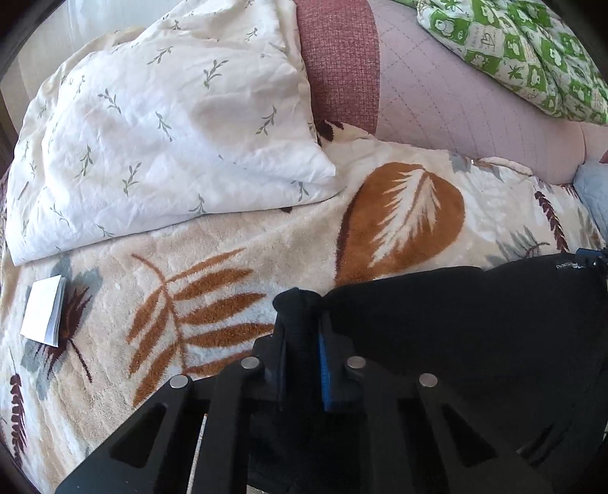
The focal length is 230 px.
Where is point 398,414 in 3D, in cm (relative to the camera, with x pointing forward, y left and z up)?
(4.9, -2.6, -4.4)

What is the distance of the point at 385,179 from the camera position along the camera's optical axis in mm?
193

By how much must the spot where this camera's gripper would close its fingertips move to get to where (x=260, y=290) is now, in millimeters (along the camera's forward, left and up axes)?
(6, 25, 14)

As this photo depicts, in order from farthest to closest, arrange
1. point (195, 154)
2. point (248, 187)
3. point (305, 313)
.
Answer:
point (248, 187), point (195, 154), point (305, 313)

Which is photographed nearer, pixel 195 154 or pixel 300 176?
pixel 195 154

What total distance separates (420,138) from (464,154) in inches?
3.29

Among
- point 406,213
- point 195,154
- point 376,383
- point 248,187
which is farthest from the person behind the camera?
point 406,213

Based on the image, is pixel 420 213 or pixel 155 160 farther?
pixel 420 213

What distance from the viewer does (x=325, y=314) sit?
0.111 metres

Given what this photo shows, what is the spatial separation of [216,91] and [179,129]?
34 millimetres

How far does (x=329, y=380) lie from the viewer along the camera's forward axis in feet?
0.227

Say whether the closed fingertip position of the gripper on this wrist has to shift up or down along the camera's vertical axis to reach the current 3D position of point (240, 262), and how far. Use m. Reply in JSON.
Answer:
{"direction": "up", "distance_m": 0.031}

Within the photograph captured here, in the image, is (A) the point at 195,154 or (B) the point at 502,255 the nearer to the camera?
(A) the point at 195,154

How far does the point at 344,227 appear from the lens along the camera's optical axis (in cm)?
16.7

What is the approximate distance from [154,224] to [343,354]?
14.7 cm

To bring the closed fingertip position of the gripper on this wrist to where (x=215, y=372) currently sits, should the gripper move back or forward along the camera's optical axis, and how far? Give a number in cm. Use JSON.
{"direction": "back", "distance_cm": 2.0}

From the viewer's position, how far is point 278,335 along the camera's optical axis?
0.322 ft

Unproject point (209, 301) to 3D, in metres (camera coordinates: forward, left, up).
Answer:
(0.130, 0.056, -0.027)

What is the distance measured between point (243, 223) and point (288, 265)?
0.044m

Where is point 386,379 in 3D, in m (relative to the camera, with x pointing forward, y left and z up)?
(0.066, -0.028, -0.041)

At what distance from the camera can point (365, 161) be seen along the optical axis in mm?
207

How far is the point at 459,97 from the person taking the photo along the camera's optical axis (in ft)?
0.613

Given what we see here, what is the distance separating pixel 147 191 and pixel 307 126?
0.131 metres

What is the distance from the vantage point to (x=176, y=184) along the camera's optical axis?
13.4 cm

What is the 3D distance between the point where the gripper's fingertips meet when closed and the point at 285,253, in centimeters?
4.3

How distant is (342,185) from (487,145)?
265mm

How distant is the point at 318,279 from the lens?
0.143 metres
